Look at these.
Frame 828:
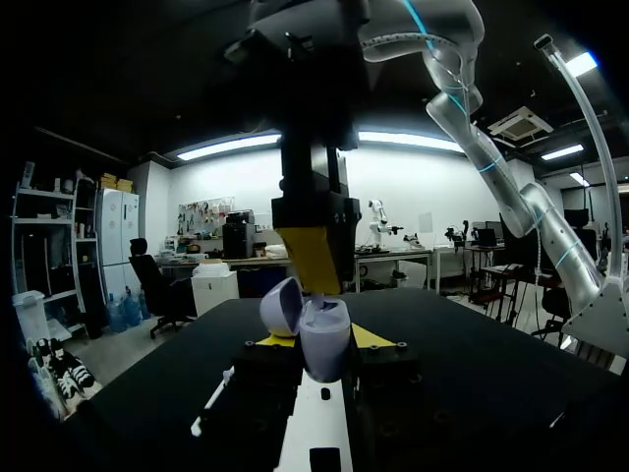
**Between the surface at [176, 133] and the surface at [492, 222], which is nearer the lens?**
the surface at [176, 133]

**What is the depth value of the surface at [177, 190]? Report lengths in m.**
2.98 meters

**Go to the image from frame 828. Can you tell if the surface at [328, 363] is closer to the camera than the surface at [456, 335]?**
yes

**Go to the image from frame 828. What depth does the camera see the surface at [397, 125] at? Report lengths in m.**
2.78 meters

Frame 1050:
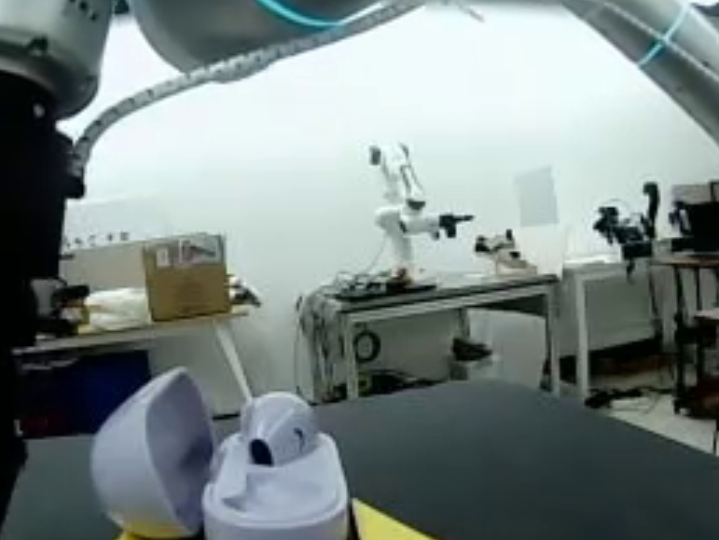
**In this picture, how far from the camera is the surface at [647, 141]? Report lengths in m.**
3.58 meters

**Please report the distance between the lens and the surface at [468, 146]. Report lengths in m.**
3.32 meters

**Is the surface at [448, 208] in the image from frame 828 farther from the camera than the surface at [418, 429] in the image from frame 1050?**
yes

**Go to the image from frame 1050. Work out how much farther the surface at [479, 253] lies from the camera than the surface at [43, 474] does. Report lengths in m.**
2.10 meters

